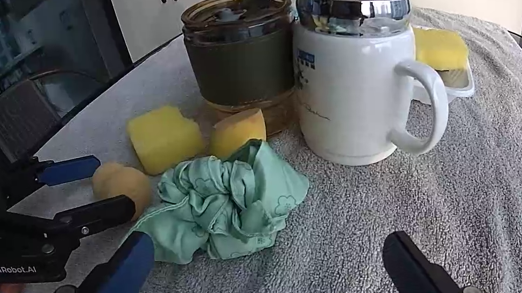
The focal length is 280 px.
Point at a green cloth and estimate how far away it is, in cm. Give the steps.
Pixel: (227, 203)
Edges: (205, 156), (236, 258)
Apparent size = sqrt((236 - 205)^2 + (258 - 156)^2) = 107 px
Real size: about 5.7 cm
Distance from the camera = focal length * real size / apparent size = 280 * 5.7 / 107 = 14.9 cm
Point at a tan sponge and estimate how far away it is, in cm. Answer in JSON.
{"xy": [122, 185], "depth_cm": 17.8}
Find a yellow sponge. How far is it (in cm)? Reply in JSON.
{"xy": [440, 47], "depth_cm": 23.0}
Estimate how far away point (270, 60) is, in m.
0.189
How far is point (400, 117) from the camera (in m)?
0.176
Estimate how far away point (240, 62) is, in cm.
18.4
